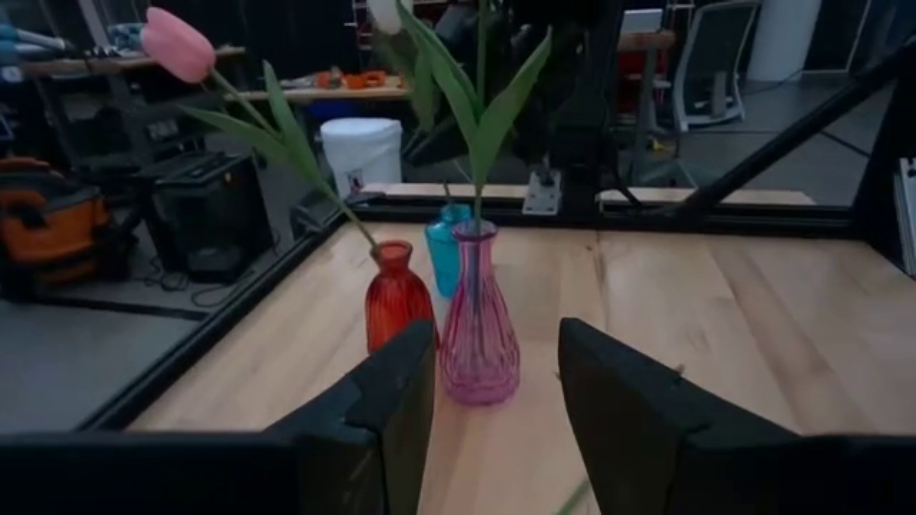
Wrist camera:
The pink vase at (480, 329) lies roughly 25.0 cm from the fingertips.
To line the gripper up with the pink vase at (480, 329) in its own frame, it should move 0.4 cm right and 11.6 cm down.
